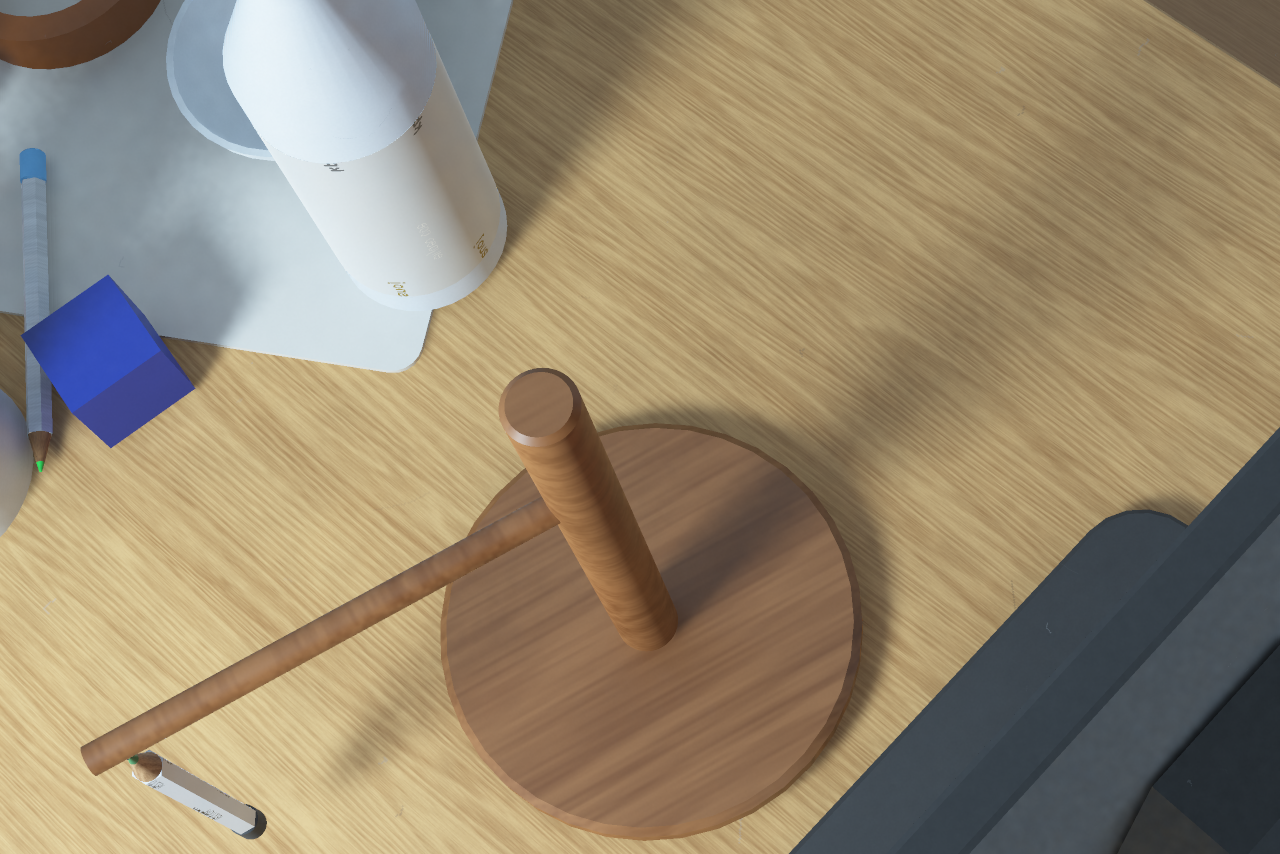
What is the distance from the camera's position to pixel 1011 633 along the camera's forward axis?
772mm

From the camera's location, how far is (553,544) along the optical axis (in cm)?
80.3

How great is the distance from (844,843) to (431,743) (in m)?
0.159

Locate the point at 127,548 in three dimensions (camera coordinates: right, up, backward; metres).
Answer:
(-0.202, -0.048, -0.840)

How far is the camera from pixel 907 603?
31.15 inches

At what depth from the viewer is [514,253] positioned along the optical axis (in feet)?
2.827

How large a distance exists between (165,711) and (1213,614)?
389 millimetres

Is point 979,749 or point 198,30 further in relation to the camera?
point 198,30

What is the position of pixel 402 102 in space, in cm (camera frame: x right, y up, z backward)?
(-8.0, 11.0, -72.0)

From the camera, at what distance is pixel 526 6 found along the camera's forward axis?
0.900 meters

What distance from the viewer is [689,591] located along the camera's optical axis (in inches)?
31.08

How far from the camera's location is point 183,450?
2.793ft

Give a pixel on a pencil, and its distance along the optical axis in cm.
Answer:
[197, 794], 69.1 cm

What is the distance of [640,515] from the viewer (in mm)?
802

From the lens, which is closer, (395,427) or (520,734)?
(520,734)

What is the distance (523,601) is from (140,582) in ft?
0.515

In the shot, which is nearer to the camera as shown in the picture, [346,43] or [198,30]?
[346,43]

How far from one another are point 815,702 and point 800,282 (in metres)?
0.172
